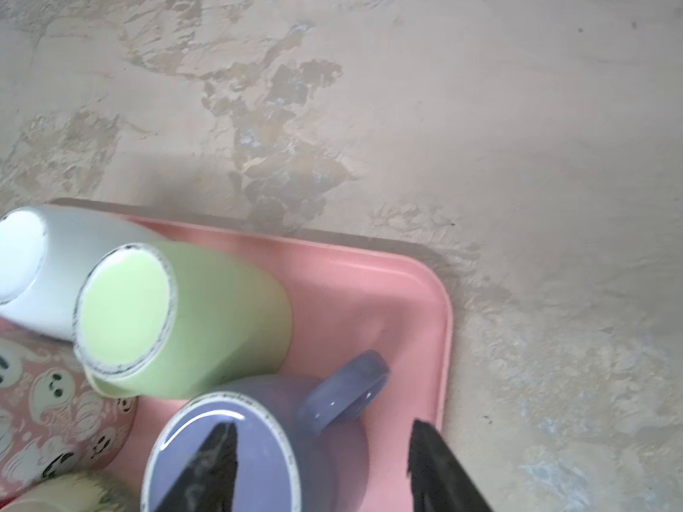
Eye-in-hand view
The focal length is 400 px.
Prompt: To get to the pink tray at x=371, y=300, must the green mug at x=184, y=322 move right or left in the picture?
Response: Right

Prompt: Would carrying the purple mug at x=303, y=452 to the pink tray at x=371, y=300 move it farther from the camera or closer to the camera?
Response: Farther

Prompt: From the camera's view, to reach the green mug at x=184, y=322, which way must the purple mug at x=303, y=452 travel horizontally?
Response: Left

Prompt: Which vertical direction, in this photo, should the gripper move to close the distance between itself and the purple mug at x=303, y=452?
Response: Down

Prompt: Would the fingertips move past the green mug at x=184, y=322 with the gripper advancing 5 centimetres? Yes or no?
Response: No

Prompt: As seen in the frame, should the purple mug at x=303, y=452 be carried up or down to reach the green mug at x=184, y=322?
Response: Up

